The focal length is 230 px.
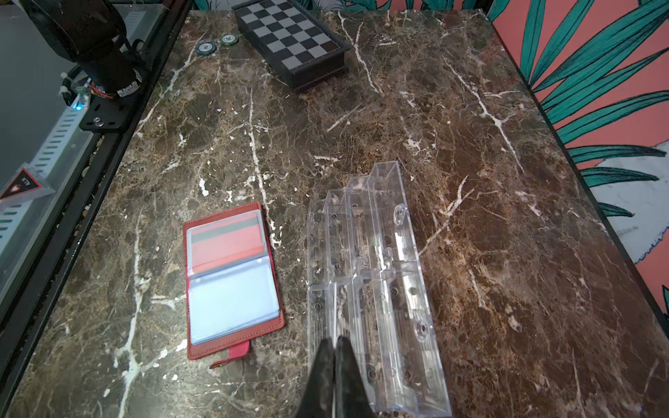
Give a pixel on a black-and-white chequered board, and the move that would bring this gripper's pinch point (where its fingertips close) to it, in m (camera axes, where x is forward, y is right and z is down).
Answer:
(293,39), offset (0.348, -0.073, -0.363)

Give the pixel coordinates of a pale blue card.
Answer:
(232,311)

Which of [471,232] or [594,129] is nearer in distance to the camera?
[471,232]

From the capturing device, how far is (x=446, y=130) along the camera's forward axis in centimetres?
39.7

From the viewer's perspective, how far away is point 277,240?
1.018 feet

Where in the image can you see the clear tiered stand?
(376, 289)

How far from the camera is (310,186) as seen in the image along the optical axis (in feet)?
1.138

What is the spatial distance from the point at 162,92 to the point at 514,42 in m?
0.728

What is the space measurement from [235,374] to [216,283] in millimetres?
93

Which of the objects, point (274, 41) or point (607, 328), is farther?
point (274, 41)

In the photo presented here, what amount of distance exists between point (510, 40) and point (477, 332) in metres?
0.597

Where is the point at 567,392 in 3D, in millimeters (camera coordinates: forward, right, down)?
(242, 244, 170)

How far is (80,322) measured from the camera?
0.874ft

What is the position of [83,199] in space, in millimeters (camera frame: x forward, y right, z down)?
(334, -354, -24)

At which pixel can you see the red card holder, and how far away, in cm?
(235, 344), 25.3 cm

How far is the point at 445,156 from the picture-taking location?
14.67 inches

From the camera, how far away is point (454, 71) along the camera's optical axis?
0.464 meters

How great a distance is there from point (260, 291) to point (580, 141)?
0.545 m

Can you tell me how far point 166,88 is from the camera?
0.437 metres

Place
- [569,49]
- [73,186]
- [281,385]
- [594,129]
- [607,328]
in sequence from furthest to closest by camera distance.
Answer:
1. [569,49]
2. [594,129]
3. [73,186]
4. [607,328]
5. [281,385]

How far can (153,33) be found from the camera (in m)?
0.510
